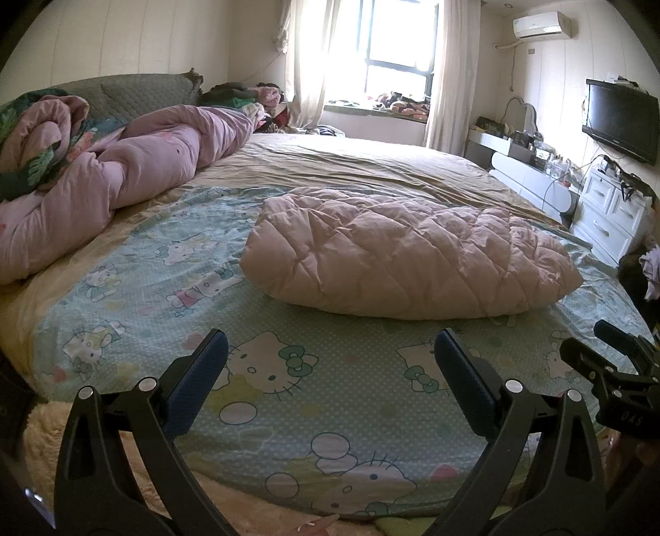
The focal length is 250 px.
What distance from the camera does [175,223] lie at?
1.748 feet

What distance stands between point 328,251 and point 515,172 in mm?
2313

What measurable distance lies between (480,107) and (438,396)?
3350 mm

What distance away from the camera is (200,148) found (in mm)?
840

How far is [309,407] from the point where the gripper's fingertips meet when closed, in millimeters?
141

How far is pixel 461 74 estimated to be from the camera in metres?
2.00

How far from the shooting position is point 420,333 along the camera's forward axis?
12.13 inches

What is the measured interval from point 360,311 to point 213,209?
498mm

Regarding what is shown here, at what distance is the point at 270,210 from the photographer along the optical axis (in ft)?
1.04

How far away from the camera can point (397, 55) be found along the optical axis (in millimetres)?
2545

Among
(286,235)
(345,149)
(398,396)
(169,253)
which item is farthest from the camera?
(345,149)

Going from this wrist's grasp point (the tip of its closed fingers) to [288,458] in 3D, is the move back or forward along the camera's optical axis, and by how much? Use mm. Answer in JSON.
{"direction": "forward", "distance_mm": 44}

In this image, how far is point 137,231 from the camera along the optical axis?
48.8 centimetres

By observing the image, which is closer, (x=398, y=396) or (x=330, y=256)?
(x=398, y=396)

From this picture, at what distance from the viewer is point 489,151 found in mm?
2261

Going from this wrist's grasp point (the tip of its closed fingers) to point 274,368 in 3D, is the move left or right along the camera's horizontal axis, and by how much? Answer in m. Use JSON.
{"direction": "left", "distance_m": 0.060}

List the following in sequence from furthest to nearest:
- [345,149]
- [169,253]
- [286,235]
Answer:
[345,149] → [169,253] → [286,235]

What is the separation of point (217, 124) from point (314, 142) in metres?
0.72

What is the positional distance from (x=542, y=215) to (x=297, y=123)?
92.97 inches

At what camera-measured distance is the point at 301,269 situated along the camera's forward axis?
0.28 meters

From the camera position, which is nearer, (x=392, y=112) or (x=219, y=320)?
(x=219, y=320)

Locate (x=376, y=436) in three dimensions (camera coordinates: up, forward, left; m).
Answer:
(-0.163, 0.196, -0.044)

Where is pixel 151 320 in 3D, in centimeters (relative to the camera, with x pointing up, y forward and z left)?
(-8.0, 28.3, 24.8)

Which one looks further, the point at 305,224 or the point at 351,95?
the point at 351,95

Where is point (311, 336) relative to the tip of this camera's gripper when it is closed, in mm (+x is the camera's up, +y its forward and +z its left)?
(-53, 165, 22)

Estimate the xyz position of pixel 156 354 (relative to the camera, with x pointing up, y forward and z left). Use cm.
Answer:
(-10.9, 23.7, 20.6)

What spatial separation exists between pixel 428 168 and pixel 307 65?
6.491ft
